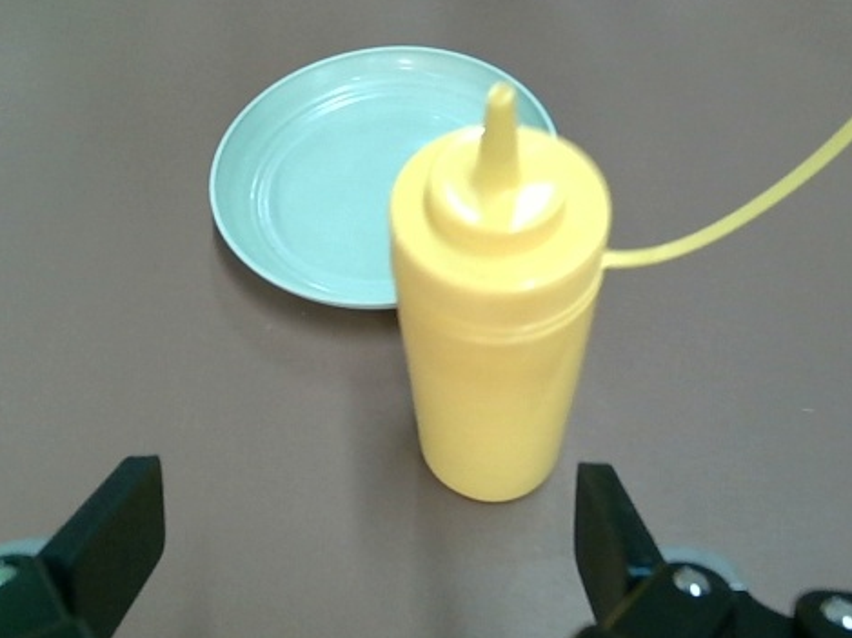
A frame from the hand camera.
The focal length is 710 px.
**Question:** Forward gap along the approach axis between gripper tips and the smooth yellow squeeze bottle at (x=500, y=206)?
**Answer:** 23 mm.

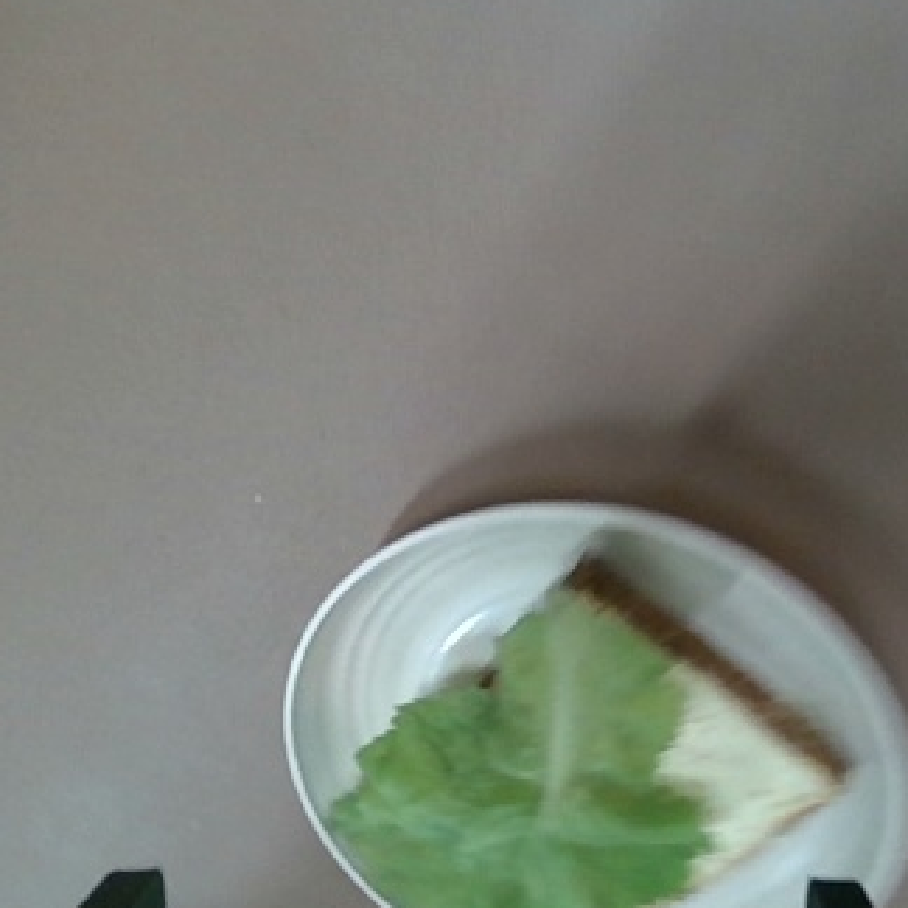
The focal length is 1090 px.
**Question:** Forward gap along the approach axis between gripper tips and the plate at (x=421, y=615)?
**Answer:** 182 mm.

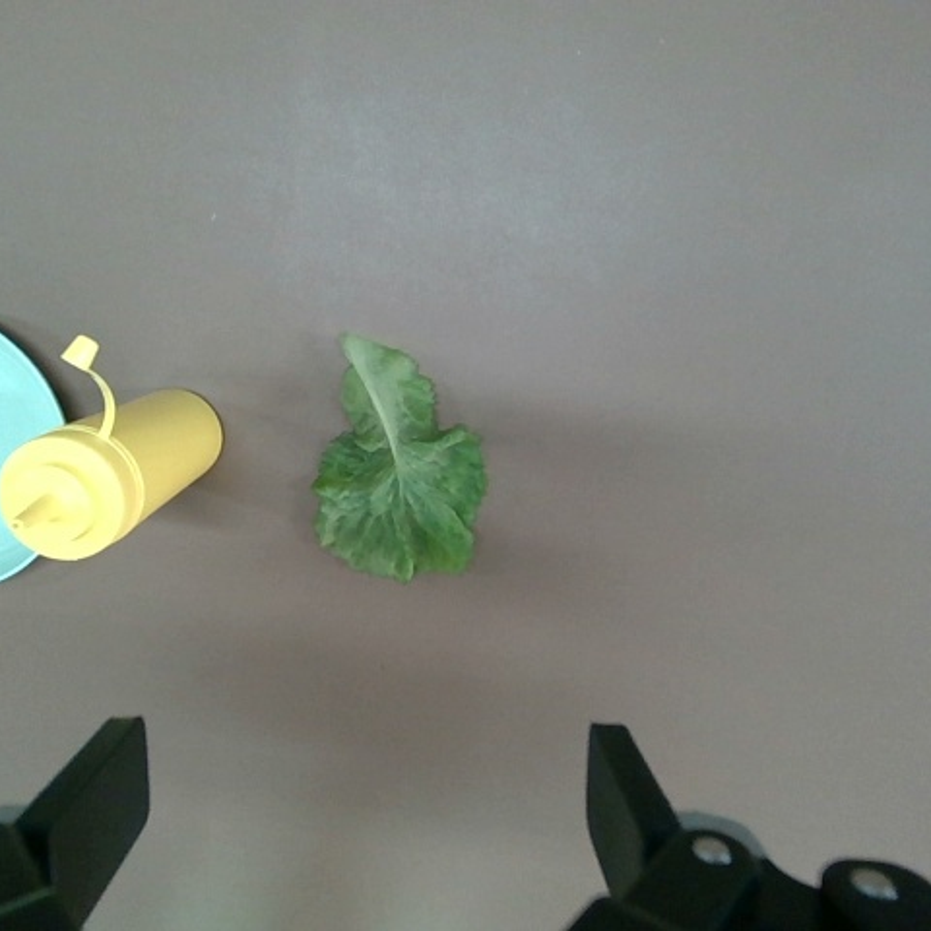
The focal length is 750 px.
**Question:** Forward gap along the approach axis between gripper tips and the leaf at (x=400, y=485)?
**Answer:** 340 mm.

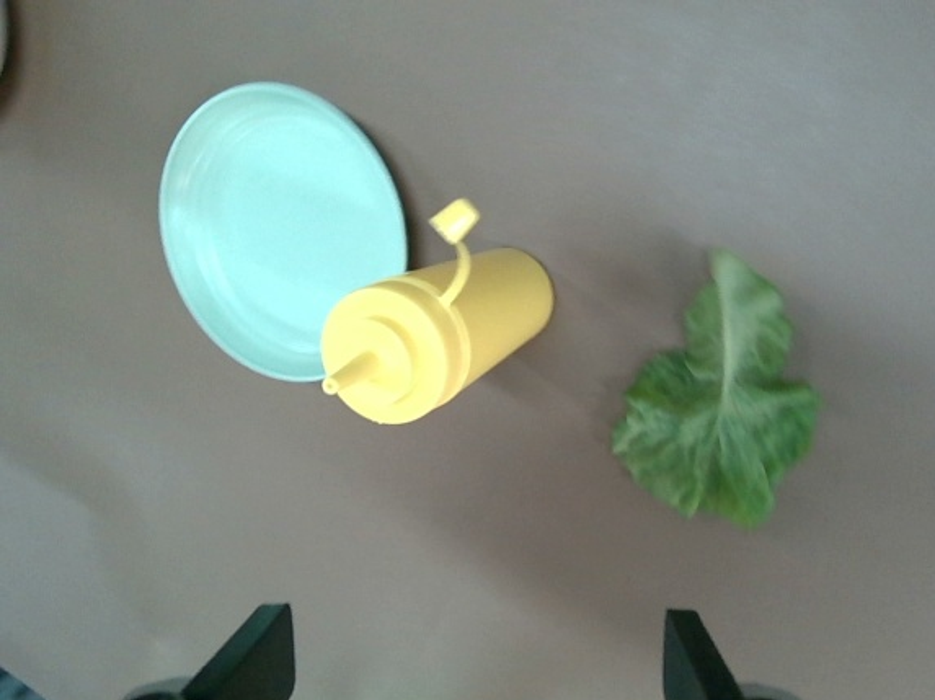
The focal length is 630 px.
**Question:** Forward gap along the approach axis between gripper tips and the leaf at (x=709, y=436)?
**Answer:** 229 mm.

